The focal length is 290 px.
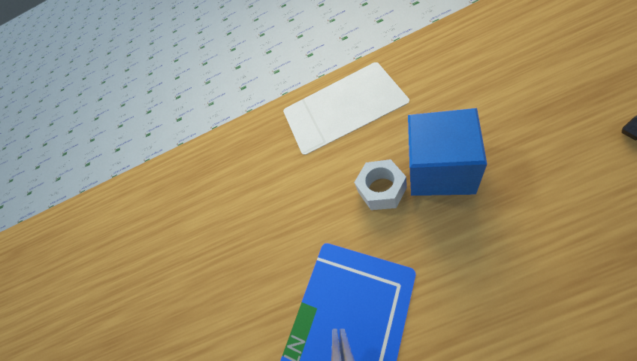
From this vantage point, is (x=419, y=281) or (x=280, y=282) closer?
(x=419, y=281)

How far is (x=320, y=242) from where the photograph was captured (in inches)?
6.83

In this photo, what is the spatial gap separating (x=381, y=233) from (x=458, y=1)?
1518mm

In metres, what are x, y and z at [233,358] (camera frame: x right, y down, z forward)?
(-0.046, 0.096, 0.156)

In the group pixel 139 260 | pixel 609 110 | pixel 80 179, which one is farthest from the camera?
pixel 80 179

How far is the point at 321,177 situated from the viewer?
0.644ft

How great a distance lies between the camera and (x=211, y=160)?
0.24 meters

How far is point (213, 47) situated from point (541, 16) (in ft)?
6.04

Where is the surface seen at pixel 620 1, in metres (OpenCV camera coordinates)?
(0.204, -0.121, 0.195)

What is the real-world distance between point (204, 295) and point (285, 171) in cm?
9.5

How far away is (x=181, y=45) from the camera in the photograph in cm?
186.3

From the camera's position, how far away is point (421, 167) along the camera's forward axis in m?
0.14

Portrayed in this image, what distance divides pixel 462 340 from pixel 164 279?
0.18 m

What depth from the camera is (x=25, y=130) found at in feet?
6.32

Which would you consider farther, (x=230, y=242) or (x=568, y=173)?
(x=230, y=242)

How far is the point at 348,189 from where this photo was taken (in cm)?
18.5

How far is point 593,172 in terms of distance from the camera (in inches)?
5.84
